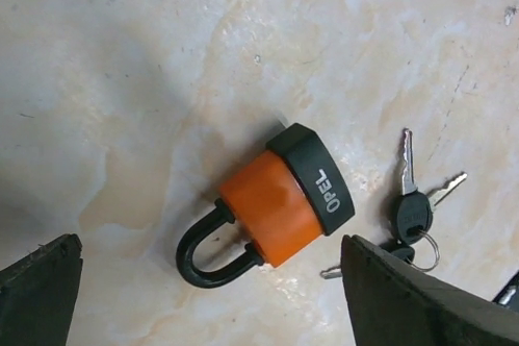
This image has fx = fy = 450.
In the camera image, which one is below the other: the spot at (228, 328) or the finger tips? The spot at (228, 328).
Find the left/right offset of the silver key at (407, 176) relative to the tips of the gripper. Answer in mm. Right: 95 millimetres.
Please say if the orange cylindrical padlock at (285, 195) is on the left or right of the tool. Right.
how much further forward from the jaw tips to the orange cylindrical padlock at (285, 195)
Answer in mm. 25 millimetres.
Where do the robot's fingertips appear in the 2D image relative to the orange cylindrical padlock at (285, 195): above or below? Below.
